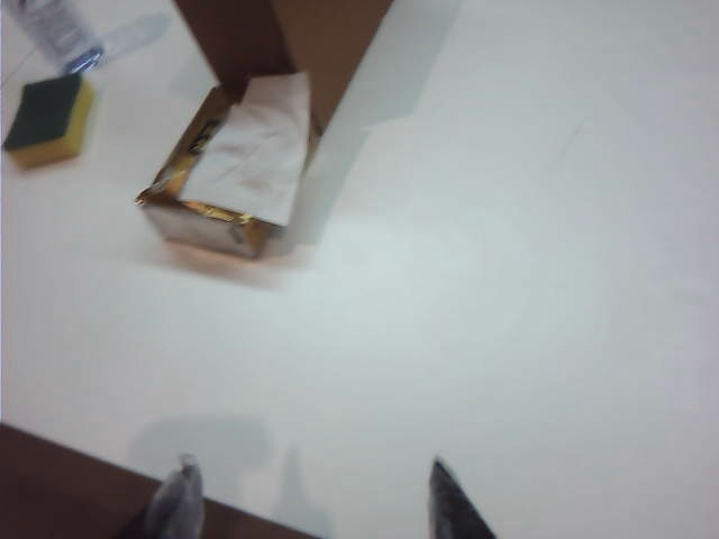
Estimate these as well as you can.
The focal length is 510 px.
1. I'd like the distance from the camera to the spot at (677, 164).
40.0cm
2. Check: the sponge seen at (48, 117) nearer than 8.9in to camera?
no
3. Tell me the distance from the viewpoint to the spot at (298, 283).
41.0cm
